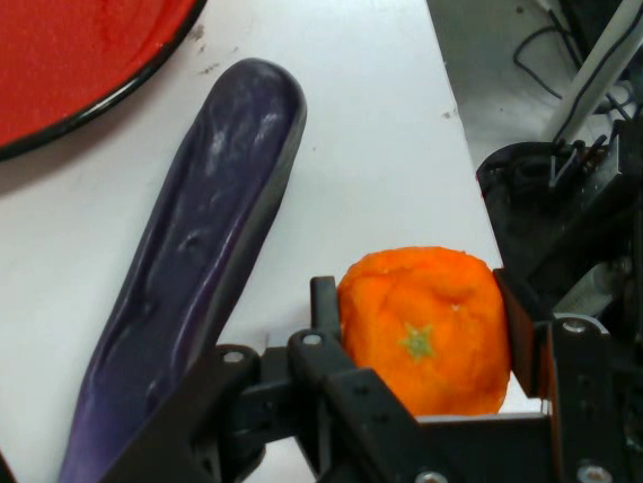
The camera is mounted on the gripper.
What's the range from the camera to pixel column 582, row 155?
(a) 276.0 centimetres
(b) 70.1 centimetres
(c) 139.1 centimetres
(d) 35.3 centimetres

(b)

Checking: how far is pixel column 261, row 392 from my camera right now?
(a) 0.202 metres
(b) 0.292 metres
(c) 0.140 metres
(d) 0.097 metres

(c)

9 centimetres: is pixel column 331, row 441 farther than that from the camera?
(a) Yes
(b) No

(a)

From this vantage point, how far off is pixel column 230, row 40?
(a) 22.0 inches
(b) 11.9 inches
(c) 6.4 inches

(b)

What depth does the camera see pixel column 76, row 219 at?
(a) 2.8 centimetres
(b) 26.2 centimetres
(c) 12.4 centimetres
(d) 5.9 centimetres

(b)

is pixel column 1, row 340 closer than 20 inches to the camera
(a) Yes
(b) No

(a)

